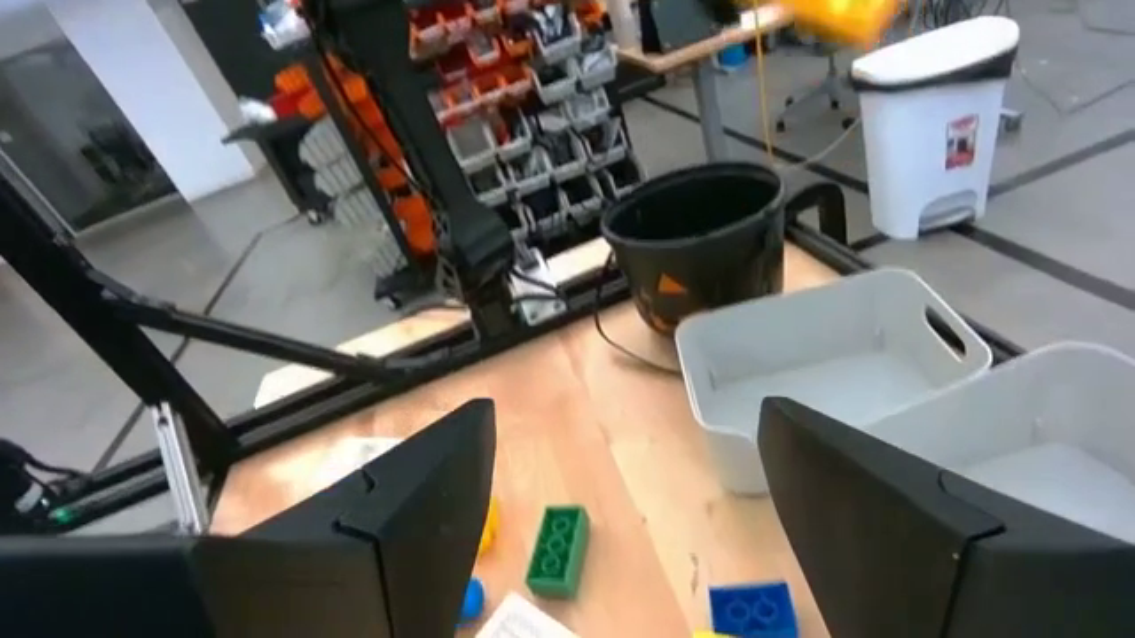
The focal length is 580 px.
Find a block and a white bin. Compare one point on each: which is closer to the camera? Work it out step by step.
Block: pixel (561, 539), depth ≈ 42.1 cm
White bin: pixel (928, 82), depth ≈ 168.6 cm
Comparison: 42.1 < 168.6
Closer to the camera: block
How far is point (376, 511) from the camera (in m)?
0.063
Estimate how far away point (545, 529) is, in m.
0.435
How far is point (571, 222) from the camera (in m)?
2.332
